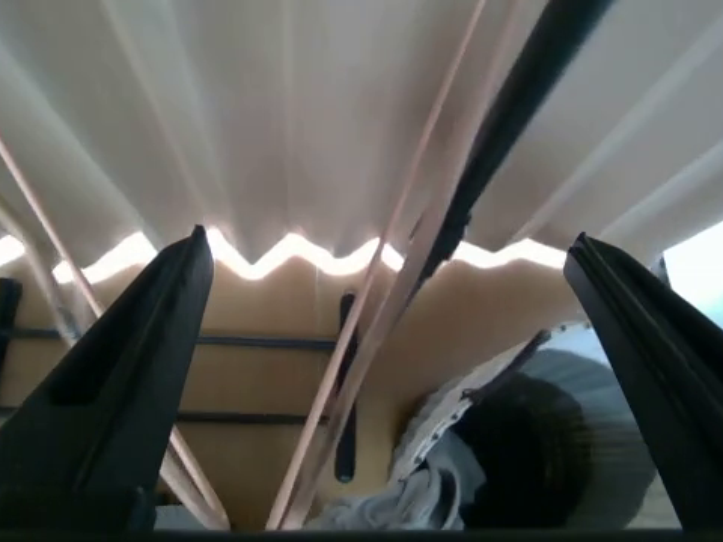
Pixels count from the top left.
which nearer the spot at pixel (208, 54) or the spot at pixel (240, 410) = spot at pixel (208, 54)
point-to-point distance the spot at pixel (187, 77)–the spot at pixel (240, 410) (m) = 0.665
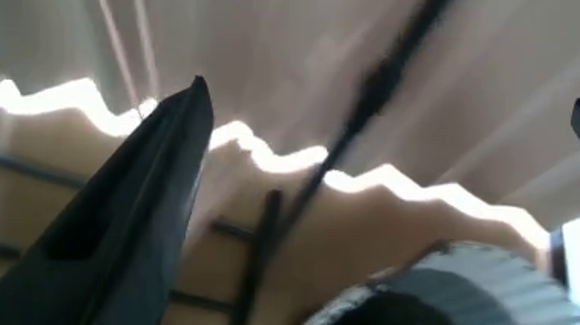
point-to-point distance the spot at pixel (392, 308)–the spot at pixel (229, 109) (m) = 0.536
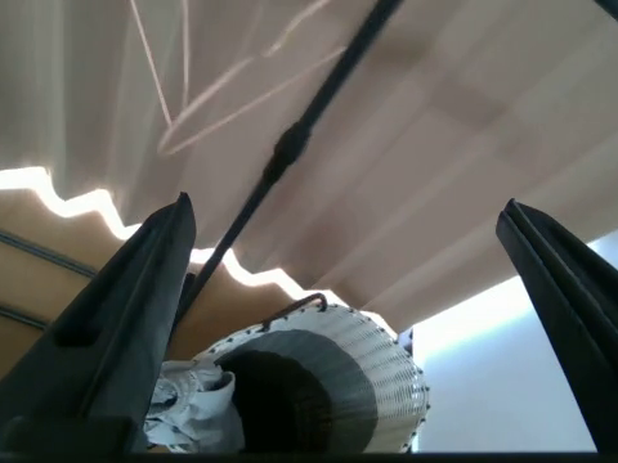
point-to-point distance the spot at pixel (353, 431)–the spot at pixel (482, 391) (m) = 0.354
